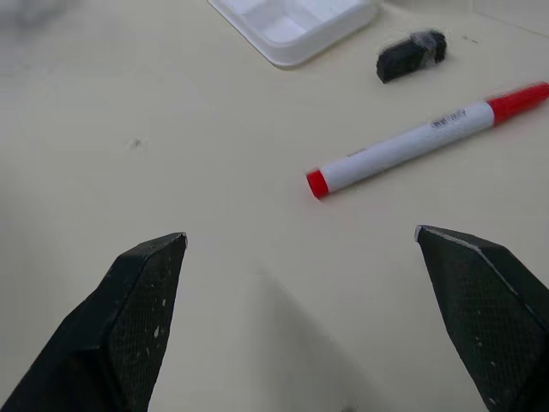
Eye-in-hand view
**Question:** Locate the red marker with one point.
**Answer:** (425,137)

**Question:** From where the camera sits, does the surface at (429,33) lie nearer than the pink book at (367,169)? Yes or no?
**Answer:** pink book not visible

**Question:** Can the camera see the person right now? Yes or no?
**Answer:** no

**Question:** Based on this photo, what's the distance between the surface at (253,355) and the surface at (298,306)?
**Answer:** about 2.7 cm

